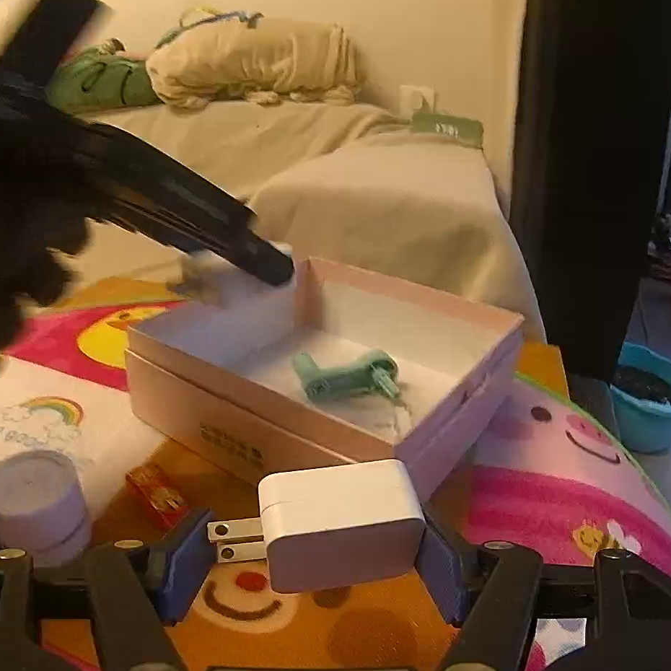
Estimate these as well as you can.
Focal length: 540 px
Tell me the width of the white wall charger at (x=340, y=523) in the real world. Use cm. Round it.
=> It measures about 3 cm.
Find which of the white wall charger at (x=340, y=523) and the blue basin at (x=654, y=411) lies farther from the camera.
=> The blue basin is further.
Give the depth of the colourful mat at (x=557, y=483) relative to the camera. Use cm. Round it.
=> The camera is 31 cm from the colourful mat at (x=557, y=483).
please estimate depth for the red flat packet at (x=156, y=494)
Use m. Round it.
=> It's about 0.28 m away.
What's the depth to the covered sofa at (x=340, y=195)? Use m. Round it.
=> That's 0.51 m.
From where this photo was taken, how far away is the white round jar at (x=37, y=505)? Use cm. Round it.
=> Depth: 23 cm.
